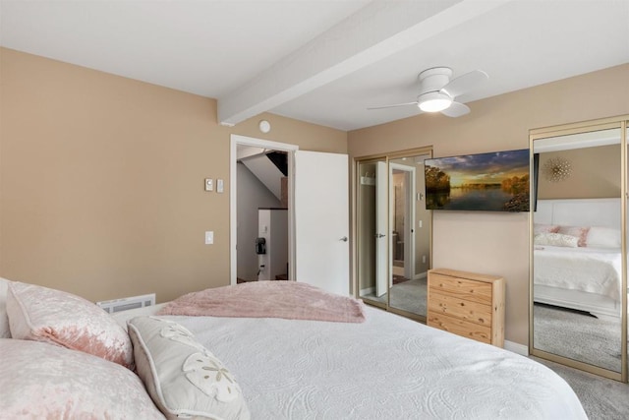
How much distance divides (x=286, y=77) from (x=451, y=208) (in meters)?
2.11

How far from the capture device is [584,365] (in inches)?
102

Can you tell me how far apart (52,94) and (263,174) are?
3.26m

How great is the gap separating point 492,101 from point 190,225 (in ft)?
10.3

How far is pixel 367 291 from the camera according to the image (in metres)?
4.40

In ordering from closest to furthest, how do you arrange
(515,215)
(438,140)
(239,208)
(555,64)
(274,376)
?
(274,376) → (555,64) → (515,215) → (438,140) → (239,208)

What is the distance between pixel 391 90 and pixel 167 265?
102 inches

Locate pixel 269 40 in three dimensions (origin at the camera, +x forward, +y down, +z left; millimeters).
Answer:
(2027, -1112, 294)

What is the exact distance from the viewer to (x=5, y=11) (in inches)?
68.0

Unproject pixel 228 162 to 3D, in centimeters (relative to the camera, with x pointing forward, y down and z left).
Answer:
(321, -49, 90)

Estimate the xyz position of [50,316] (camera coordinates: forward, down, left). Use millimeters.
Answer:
(917, 316, 785)

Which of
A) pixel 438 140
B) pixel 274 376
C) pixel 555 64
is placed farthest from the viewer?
pixel 438 140

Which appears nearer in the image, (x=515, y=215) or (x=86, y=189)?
(x=86, y=189)

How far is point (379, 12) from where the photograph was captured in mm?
1633

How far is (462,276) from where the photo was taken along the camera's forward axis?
9.74 feet

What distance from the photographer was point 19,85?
216 cm

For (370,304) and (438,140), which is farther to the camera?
(370,304)

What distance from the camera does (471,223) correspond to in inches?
124

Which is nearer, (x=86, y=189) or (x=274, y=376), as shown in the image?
(x=274, y=376)

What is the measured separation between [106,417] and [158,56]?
7.73ft

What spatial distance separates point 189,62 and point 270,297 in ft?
6.04

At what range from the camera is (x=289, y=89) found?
2250 millimetres

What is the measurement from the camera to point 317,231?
12.7 ft
